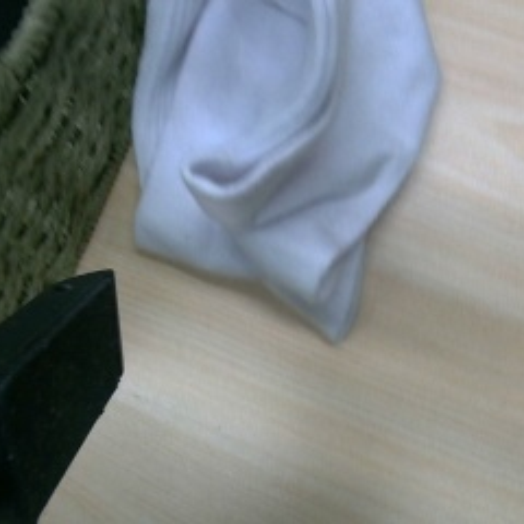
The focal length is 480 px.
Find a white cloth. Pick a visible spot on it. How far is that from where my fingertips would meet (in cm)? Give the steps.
Where the fingertips would meet: pixel (324, 289), depth ~ 11.2 cm
White cloth: pixel (287, 88), depth ~ 18.2 cm
Ahead = object depth - fingertip depth = 18.2 - 11.2 = 7.0 cm
Right of the fingertips ~ -0.9 cm
Down from the fingertips ~ -7.3 cm
Distance = sqrt(ahead**2 + right**2 + down**2) = sqrt(7.0**2 + (-0.9)**2 + (-7.3)**2) = 10.2 cm
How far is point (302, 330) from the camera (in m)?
0.179
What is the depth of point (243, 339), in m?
0.181
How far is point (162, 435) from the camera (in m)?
0.180
